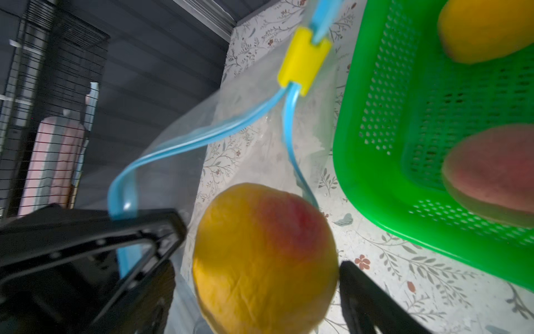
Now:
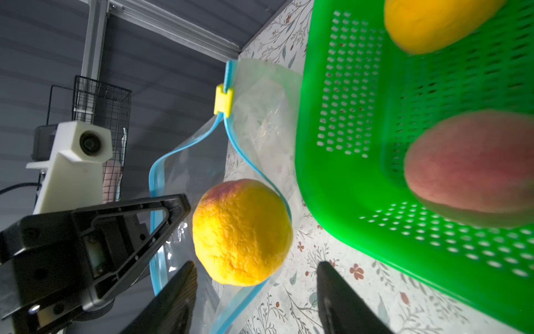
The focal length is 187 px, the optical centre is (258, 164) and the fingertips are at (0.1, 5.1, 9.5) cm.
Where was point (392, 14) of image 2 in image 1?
[459, 16]
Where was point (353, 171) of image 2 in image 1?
[380, 166]
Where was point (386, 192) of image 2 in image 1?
[408, 189]
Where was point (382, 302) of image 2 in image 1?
[387, 290]
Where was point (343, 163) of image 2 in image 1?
[374, 157]
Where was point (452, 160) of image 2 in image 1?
[524, 165]
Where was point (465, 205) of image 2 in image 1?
[522, 207]
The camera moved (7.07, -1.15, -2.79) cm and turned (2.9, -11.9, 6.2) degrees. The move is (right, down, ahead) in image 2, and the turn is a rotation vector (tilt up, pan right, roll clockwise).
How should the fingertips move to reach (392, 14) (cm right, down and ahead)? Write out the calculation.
Match in image 1: (459, 16)
Lens distortion: small
Without the rotation = (459, 16) rotated by (-2.9, 11.9, -6.2) degrees = (530, -37)
Shift in x = 530 − 392 = 138 px
Pixels from centre = 530 − 258 = 272 px
Depth = (focal length × move right − pixels from centre × move ahead) ÷ shift = (187 × 7.07 − 272 × (-2.79)) ÷ 138 = (1322.09 − (-758.88)) ÷ 138 = 2080.97 ÷ 138 = 15.1 cm
Right of the camera ≈ 10.9 cm
Down from the camera ≈ -11.3 cm
Offset = (right, down, depth) − fingertips = (10.9, -11.3, 15.1) − (0.1, 5.1, 9.5) = (10.8, -16.4, 5.6) cm
Between the fingers? no
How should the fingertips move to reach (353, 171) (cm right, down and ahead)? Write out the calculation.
Match in image 1: (380, 166)
Lens distortion: small
Without the rotation = (380, 166) rotated by (-2.9, 11.9, -6.2) degrees = (445, 159)
Shift in x = 445 − 353 = 92 px
Pixels from centre = 445 − 258 = 187 px
Depth = (focal length × move right − pixels from centre × move ahead) ÷ shift = (187 × 7.07 − 187 × (-2.79)) ÷ 92 = (1322.09 − (-521.73)) ÷ 92 = 1843.82 ÷ 92 = 20.0 cm
Right of the camera = (x − centre x) × depth ÷ focal length = (353 − 258) × 20.0 ÷ 187 = 10.2 cm
Down from the camera = (y − centre y) × depth ÷ focal length = (171 − 164) × 20.0 ÷ 187 = 0.7 cm
Offset = (right, down, depth) − fingertips = (10.2, 0.7, 20.0) − (0.1, 5.1, 9.5) = (10.1, -4.4, 10.5) cm
Between the fingers? no
